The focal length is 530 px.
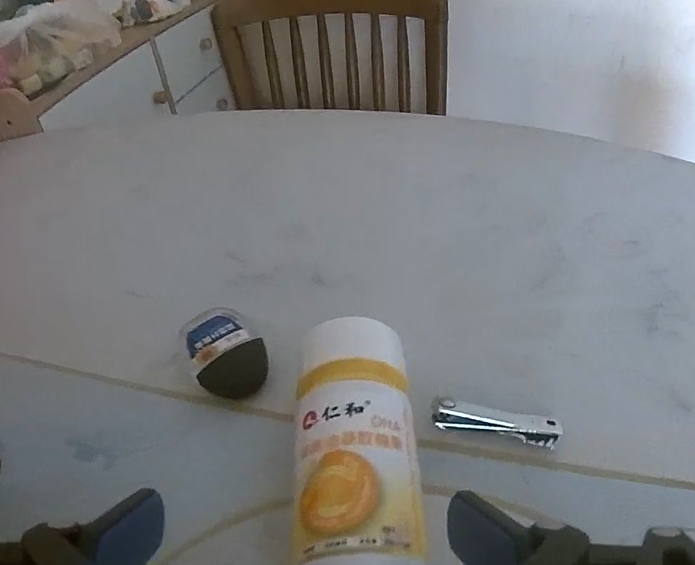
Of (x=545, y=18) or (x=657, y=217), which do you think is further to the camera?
(x=545, y=18)

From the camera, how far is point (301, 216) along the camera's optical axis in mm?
342

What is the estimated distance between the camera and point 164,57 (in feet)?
2.68

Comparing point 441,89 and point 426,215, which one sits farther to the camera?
point 441,89

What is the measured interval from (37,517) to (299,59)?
993mm

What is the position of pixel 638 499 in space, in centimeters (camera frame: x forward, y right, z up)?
(18.1, 12.2, -8.3)

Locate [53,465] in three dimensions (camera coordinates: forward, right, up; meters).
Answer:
(0.218, -0.143, -0.085)

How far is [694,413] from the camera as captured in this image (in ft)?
0.68

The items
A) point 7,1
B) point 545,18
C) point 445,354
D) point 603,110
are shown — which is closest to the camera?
point 445,354

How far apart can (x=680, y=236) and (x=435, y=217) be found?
165 millimetres

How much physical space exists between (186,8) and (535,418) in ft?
3.12

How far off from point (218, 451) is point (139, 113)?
0.72 meters

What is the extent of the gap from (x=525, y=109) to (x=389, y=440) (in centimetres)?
100.9

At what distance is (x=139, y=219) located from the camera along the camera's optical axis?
36.7cm

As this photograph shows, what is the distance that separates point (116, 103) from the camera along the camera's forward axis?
2.369ft

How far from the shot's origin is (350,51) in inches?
38.62

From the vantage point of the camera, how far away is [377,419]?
175 millimetres

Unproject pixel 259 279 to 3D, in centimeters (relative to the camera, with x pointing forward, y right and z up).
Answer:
(30.0, -5.0, 0.2)

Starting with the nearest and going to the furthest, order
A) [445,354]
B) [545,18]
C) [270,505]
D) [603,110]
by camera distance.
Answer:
[270,505], [445,354], [545,18], [603,110]

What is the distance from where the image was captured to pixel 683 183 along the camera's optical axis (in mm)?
344

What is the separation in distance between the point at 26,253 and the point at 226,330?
0.744ft

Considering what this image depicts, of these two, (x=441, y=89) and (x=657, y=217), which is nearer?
(x=657, y=217)

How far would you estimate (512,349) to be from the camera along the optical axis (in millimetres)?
245
